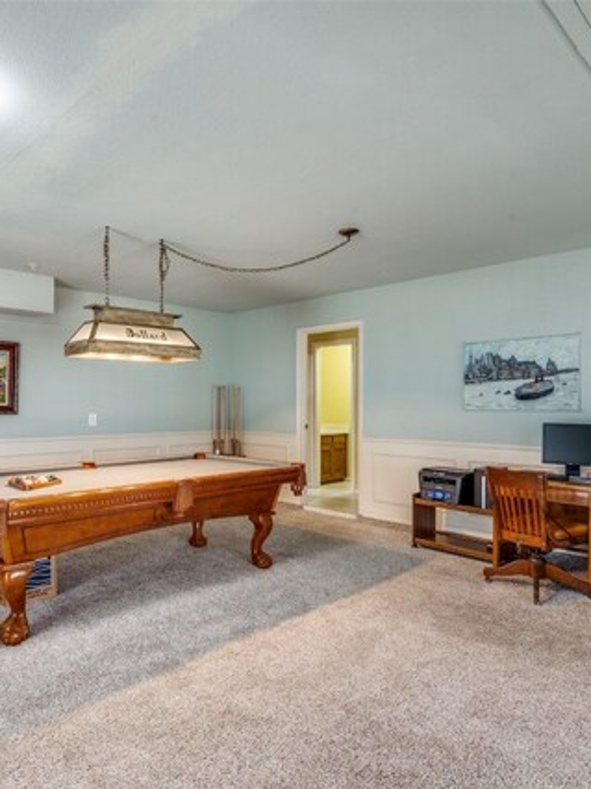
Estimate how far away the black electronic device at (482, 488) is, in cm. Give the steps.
Edges: (479, 467), (483, 508)
True span ≈ 32.4 cm
Apparent span = √((483 - 479)² + (508 - 467)²) = 41 px
Focal length ≈ 550 px
Distance from the camera = focal length × true span / apparent span = 550 × 32.4 / 41 = 434.6 cm
